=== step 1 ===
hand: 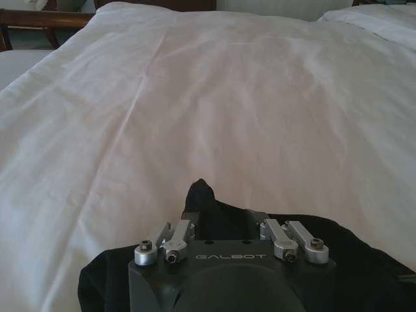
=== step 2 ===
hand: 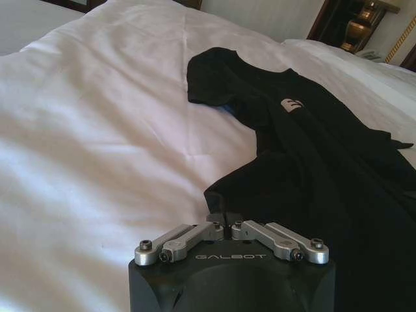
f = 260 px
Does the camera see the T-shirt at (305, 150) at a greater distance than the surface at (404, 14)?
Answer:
Nope.
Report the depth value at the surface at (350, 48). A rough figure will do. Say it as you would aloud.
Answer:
Two hundred thirty centimetres.
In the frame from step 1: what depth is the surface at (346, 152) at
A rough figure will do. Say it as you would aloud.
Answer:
Thirty-seven centimetres.
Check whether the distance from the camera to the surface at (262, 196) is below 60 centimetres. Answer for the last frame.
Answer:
Yep.
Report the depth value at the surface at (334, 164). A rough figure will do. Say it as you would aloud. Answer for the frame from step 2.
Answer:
Thirty-eight centimetres.
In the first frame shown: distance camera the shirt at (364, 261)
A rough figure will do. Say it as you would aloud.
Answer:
Twenty-three centimetres.
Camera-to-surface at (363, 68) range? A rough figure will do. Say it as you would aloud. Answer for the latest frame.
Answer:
One hundred twelve centimetres.
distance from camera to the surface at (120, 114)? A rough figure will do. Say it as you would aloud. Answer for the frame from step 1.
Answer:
Forty-one centimetres.
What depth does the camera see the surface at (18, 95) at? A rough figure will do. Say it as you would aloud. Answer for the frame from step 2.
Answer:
Thirty-one centimetres.
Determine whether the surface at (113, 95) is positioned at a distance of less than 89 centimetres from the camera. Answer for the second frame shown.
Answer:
Yep.
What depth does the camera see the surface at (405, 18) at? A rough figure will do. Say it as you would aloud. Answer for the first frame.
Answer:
Ninety-two centimetres.
